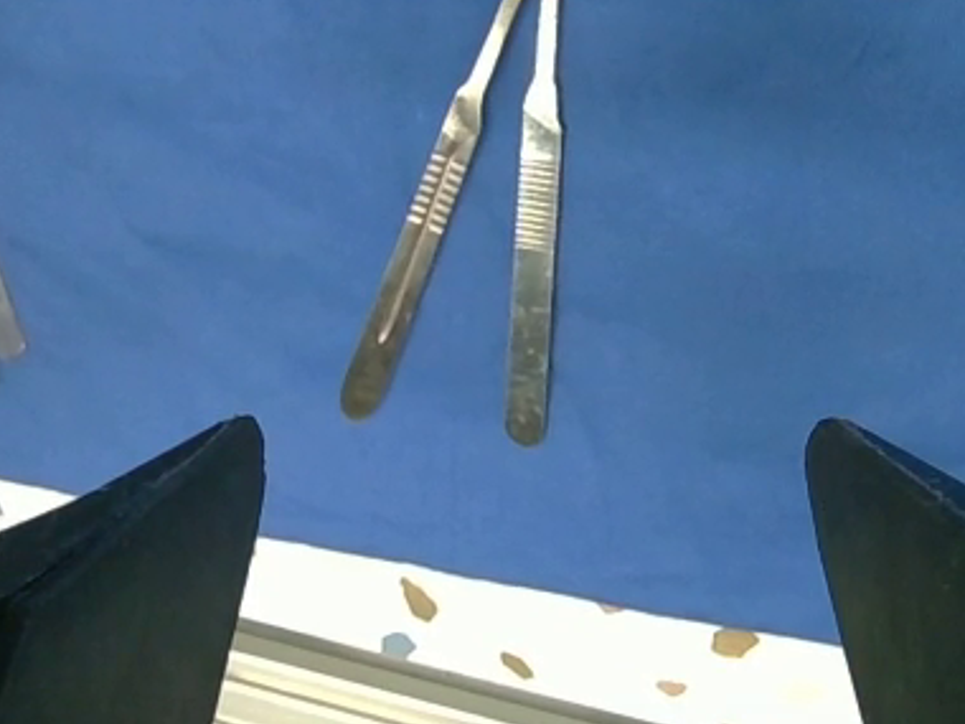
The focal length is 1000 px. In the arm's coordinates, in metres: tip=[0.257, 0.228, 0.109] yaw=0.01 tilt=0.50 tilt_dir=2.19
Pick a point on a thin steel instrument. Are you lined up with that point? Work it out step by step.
Thin steel instrument: pixel (384, 334)
Where the gripper would land: (659, 224)
Error right in the picture ≈ -0.072 m
Error up in the picture ≈ -0.040 m
Picture right, in the arm's axes = (cos(yaw), sin(yaw)) = (cos(0.01), sin(0.01)) = (1.000, 0.010)
Picture up, in the arm's axes = (-sin(yaw), cos(yaw)) = (-0.010, 1.000)
Move = error right × picture right + error up × picture up = -0.072 × (1.000, 0.010) + (-0.040) × (-0.010, 1.000) = (-0.072, -0.041) m
New position = tip + move = (0.257, 0.228) + (-0.072, -0.041) = (0.185, 0.187) m
Distance to move = √((-0.072)² + (-0.041)²) = 0.083 m
Lined up (within 0.02 m)? 0.083 ≥ 0.02, so no
